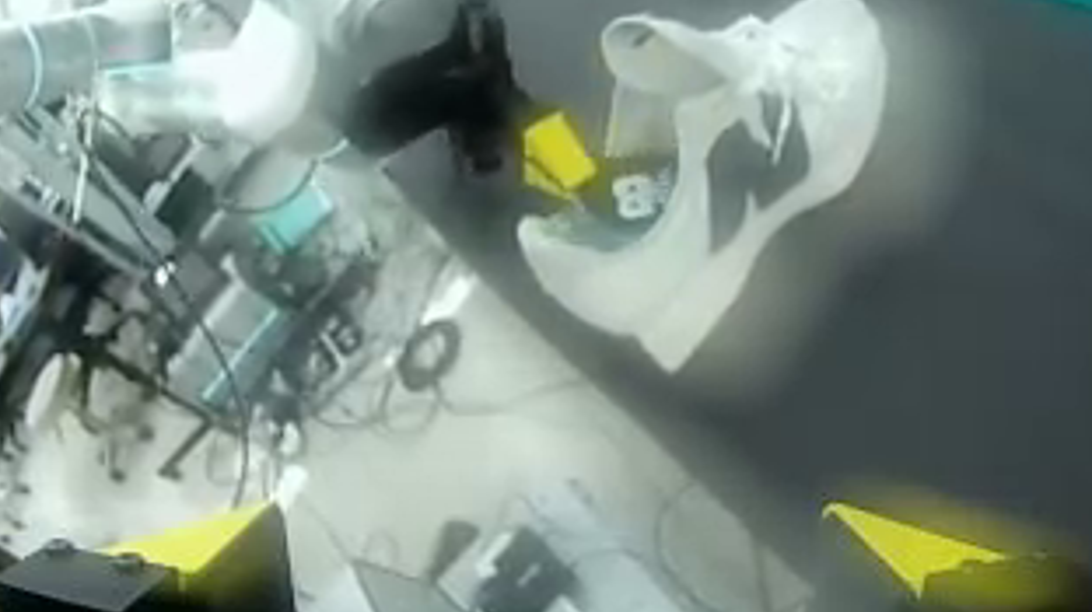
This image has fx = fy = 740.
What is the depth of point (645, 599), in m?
1.03
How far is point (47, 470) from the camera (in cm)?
320.2
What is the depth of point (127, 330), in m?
3.15
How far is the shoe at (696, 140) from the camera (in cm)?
43.0
